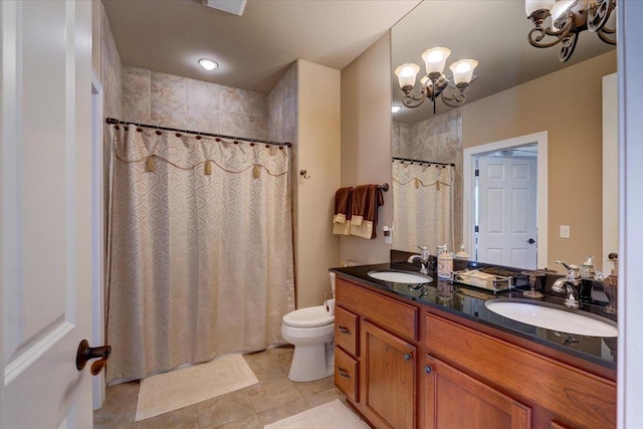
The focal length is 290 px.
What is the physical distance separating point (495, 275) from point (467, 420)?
2.19 feet

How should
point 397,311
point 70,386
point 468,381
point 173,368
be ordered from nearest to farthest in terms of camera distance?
point 70,386
point 468,381
point 397,311
point 173,368

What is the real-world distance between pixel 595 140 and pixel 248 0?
2.01 metres

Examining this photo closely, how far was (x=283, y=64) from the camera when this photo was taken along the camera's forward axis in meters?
2.60

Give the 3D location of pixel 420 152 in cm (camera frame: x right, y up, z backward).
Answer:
(69, 44, -201)

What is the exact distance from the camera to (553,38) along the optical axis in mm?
1325

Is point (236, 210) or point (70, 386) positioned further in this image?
point (236, 210)

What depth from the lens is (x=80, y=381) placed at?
2.20 ft

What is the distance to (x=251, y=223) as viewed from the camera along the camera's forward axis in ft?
8.26

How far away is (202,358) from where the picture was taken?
2.32 m

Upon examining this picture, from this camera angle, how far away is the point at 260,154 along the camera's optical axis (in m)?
2.55

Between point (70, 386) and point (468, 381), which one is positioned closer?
point (70, 386)

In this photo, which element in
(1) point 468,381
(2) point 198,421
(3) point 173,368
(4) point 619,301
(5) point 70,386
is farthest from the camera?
(3) point 173,368

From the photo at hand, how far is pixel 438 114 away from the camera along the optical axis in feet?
6.08

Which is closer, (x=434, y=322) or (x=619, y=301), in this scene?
(x=619, y=301)

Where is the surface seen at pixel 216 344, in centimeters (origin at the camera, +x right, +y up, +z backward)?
(-87, -108, -239)

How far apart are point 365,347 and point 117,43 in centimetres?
283

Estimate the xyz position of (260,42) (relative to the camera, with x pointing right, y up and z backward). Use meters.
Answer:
(-0.48, 1.35, -2.25)

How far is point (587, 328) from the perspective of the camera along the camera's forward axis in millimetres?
1000

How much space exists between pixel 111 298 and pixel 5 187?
6.54 feet

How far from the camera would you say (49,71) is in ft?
1.80

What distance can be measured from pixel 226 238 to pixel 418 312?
67.4 inches

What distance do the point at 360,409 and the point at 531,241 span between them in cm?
129
